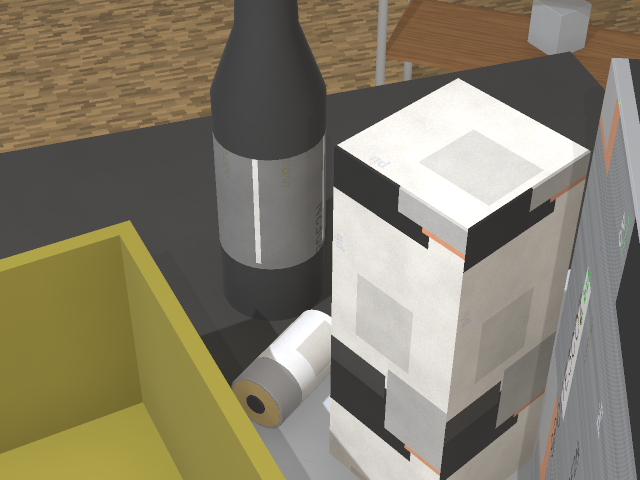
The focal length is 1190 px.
the box at column 447, row 286 distance to camera: 46.3 centimeters
the spot at column 532, row 326-to-battery at column 286, row 370 depth gap: 8.4 centimeters
direct distance the box at column 447, row 286–the spot at column 421, row 445: 10.2 centimeters
